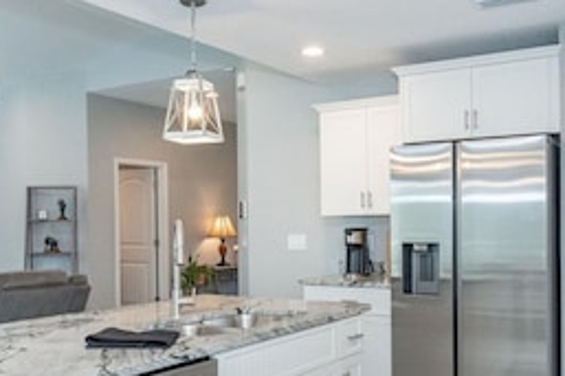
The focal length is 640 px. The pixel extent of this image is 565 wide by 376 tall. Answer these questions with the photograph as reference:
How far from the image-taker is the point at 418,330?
13.0 ft

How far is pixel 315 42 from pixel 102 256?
136 inches

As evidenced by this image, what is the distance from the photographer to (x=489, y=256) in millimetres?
3746

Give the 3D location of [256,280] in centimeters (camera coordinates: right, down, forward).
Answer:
(-20, 74, 499)

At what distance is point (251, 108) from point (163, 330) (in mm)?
2902

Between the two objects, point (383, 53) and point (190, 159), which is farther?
point (190, 159)

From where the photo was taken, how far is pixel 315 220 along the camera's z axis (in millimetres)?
5240

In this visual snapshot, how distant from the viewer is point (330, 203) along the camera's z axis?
486 cm

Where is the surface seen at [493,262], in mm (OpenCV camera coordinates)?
(1239, 448, 3732)

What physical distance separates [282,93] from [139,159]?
2.46 metres

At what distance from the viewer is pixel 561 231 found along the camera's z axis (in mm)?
3707

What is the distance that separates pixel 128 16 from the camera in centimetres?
359

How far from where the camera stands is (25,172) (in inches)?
265

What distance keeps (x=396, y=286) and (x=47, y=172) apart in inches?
161

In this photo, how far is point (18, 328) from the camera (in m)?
2.53

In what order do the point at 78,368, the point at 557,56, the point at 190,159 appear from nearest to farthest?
the point at 78,368 → the point at 557,56 → the point at 190,159

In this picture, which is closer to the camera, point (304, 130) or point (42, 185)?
point (304, 130)

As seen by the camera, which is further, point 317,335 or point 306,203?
point 306,203

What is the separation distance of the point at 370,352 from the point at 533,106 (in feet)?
6.36

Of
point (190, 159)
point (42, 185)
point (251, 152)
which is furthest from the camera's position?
point (190, 159)

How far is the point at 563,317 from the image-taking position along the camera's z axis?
3649 millimetres

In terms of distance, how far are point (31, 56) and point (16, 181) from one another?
5.19 feet

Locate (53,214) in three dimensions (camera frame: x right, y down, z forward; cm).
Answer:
(-229, 28, 646)
